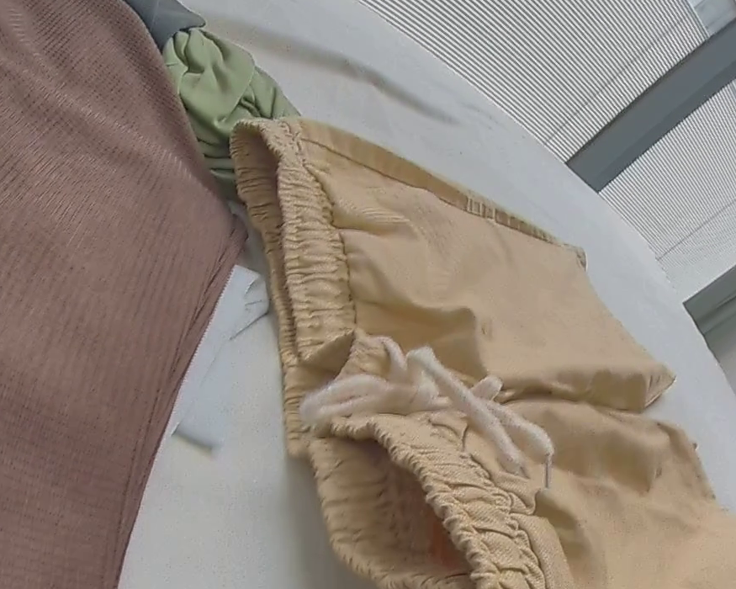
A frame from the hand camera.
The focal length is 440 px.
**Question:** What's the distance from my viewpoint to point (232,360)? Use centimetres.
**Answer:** Estimated at 17.5cm.

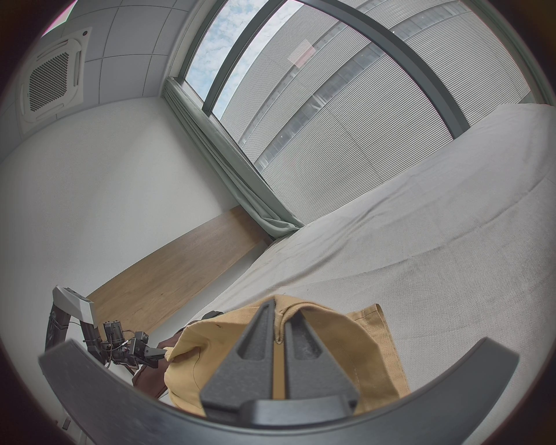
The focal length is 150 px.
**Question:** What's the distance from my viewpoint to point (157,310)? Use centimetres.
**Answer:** Estimated at 65.3cm.

